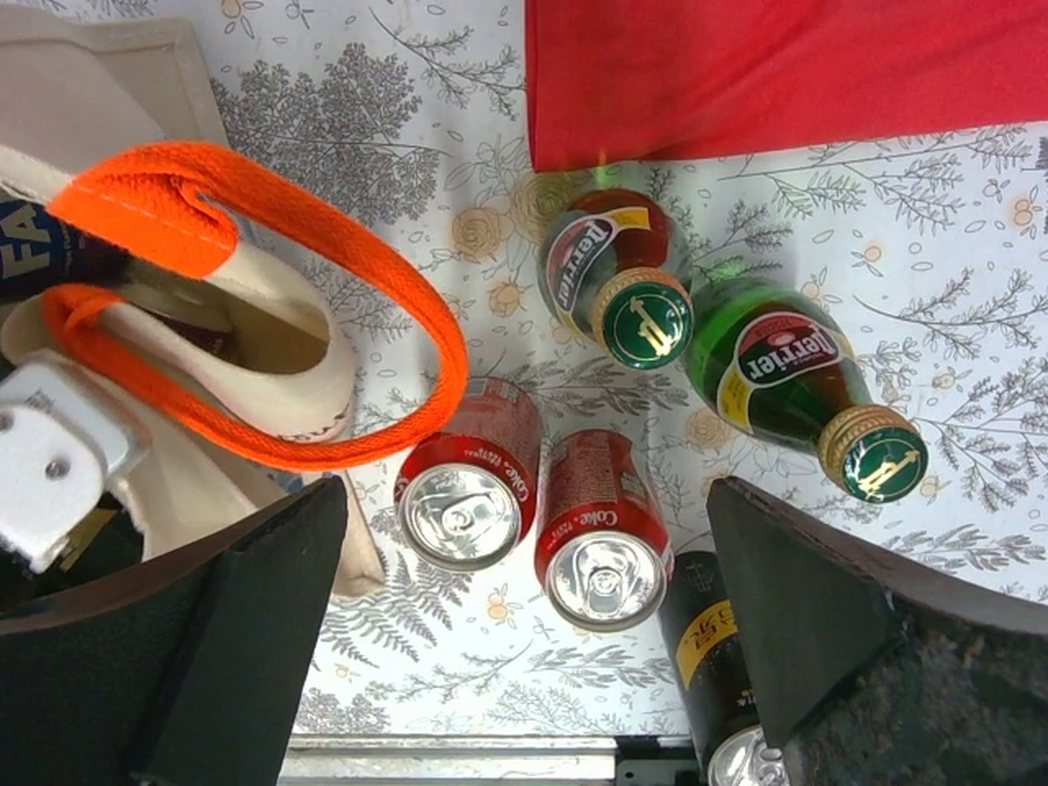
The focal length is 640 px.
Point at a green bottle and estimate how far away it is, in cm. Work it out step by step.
Position in the image: (773, 367)
Edges: (773, 443), (839, 330)
Size in pixels = √((839 − 773)² + (443 − 330)²) = 131 px
Physical size ≈ 5.3 cm
Depth = focal length × physical size / size in pixels = 640 × 5.3 / 131 = 25.9 cm
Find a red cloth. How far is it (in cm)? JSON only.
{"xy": [631, 77], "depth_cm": 31.3}
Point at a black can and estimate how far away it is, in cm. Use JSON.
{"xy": [696, 618], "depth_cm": 34.4}
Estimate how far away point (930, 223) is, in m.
0.342
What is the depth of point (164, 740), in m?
0.076
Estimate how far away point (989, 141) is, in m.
0.327
